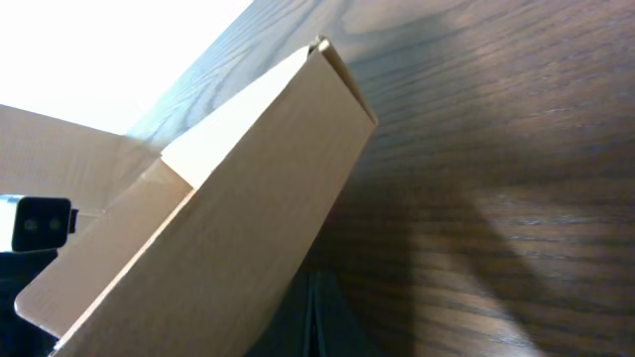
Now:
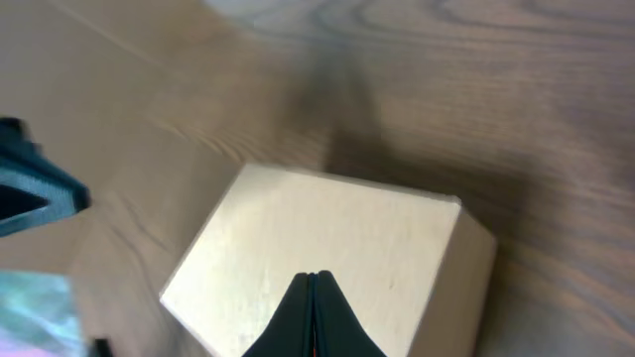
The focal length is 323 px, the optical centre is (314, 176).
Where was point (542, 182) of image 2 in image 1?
[427, 309]
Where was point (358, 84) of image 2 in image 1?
hidden
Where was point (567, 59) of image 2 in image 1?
[399, 89]
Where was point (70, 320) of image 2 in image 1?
out of view
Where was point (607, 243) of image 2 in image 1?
out of view
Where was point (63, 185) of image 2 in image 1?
moved
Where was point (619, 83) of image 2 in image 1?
[471, 104]
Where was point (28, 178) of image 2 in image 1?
out of view
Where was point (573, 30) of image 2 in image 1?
[394, 48]
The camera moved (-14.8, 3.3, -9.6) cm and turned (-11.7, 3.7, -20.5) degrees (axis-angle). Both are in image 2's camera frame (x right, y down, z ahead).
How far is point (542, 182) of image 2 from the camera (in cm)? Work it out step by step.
In image 1: (427, 309)
Lens distortion: small
Without the rotation = (427, 309) rotated by (11.7, -3.7, 20.5) degrees = (360, 261)
Disparity in x = 360 - 542 = -182 px
Pixels from centre = 360 - 314 = 46 px
Depth = (focal length × move right - pixels from centre × move ahead) / disparity = (323 × (-14.8) - 46 × (-9.6)) / (-182) = (-4780.4 - (-441.6)) / (-182) = -4338.8 / (-182) = 23.8 cm
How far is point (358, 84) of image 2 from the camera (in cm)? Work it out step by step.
In image 1: hidden, so can't triangulate
Depth by eye ≈ 38.5 cm
